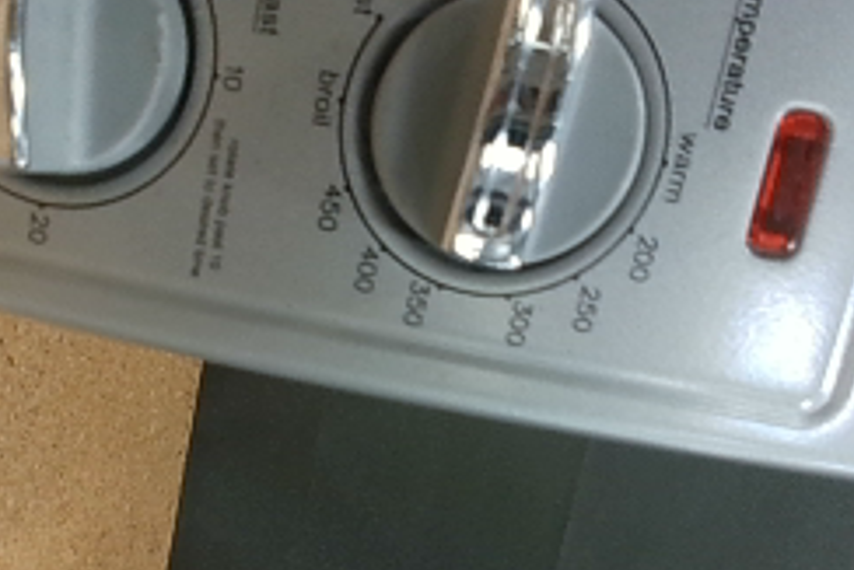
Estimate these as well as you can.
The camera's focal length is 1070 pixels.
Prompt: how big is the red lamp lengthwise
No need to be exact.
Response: 2 cm

